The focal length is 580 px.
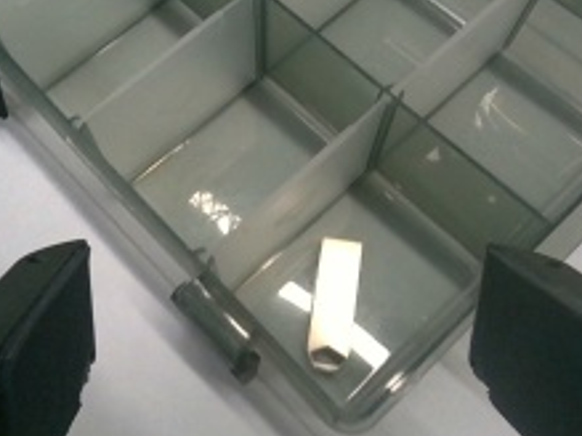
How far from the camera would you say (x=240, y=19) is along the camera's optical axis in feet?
0.54

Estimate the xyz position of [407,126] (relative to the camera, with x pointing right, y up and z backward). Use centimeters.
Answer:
(2.9, 2.3, -15.1)

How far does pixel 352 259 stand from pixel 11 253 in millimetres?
104

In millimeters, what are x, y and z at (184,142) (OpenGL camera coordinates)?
(-35, 24, -185)

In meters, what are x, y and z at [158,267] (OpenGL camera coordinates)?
(-0.040, -0.015, -0.171)

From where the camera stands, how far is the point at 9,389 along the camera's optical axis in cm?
6.0

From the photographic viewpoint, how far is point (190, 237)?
17.4 cm

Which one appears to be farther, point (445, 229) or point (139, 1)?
point (139, 1)

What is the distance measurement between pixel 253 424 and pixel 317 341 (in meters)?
0.03

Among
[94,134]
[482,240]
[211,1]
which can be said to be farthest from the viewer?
[211,1]

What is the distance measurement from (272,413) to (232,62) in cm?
10.3

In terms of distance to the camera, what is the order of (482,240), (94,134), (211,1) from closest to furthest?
(94,134), (482,240), (211,1)

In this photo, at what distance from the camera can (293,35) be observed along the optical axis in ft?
0.53

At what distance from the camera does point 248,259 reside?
0.505 ft

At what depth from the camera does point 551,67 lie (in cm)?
20.1

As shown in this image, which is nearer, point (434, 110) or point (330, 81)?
point (330, 81)

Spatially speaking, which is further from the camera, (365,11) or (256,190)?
(365,11)

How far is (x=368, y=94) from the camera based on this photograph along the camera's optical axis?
0.506 feet

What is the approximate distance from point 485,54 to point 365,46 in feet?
0.12

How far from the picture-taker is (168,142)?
7.05 inches

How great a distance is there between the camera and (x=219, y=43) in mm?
163

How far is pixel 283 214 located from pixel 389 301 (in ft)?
0.14

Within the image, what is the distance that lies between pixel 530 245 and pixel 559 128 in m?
0.07
